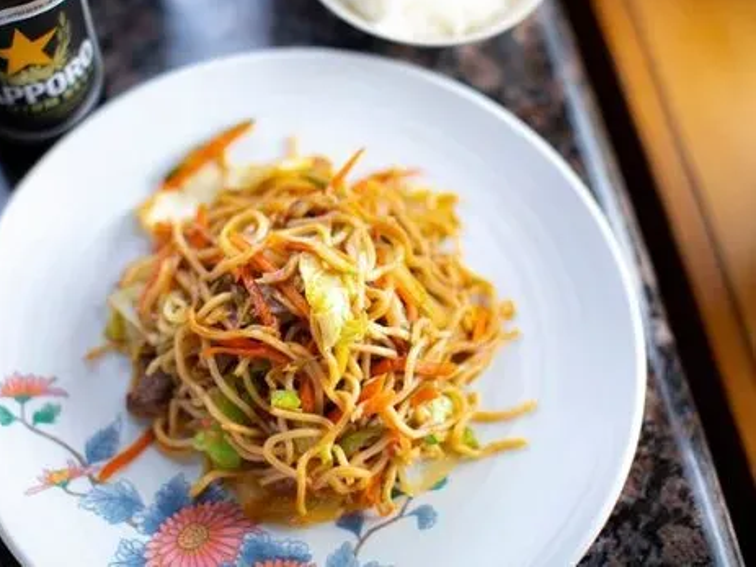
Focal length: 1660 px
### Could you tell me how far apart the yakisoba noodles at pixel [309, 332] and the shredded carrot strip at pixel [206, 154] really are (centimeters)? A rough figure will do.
11 cm

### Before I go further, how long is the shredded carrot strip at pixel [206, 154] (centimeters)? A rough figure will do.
5 cm

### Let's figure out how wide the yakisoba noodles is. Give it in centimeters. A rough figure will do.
16 cm

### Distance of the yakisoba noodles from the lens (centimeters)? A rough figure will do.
60 cm

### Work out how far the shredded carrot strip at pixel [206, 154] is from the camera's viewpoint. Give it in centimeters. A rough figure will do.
68 cm

